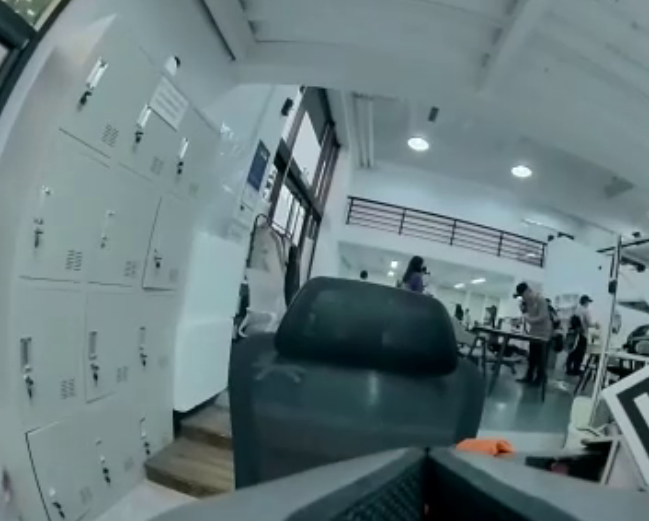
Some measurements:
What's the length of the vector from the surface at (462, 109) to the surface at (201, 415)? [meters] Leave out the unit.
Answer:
2.8
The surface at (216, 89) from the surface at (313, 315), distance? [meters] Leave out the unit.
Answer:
2.3
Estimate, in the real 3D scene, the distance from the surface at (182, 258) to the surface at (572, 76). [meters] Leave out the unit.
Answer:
2.7
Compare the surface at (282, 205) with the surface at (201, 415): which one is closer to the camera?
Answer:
surface at (201, 415)
